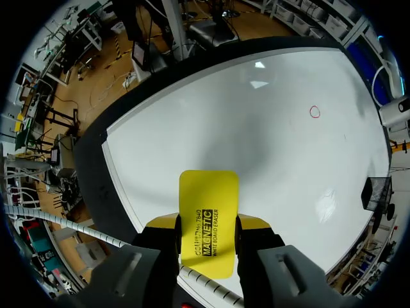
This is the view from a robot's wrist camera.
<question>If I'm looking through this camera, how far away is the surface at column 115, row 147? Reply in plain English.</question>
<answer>The surface at column 115, row 147 lies at roughly 19.9 cm from the camera.</answer>
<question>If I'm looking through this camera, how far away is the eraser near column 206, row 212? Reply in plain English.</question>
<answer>The eraser near column 206, row 212 lies at roughly 9.5 cm from the camera.</answer>
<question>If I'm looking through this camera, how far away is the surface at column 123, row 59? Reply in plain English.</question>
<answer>The surface at column 123, row 59 lies at roughly 111.0 cm from the camera.</answer>
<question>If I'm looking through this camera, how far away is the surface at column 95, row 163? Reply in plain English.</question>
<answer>The surface at column 95, row 163 lies at roughly 20.2 cm from the camera.</answer>
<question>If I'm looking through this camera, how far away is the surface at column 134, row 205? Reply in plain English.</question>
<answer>The surface at column 134, row 205 lies at roughly 18.9 cm from the camera.</answer>
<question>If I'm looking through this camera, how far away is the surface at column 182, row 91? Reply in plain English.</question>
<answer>The surface at column 182, row 91 lies at roughly 20.1 cm from the camera.</answer>
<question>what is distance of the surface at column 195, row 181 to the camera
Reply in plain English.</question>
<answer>Seen from the camera, the surface at column 195, row 181 lies at a depth of 10.0 cm.</answer>
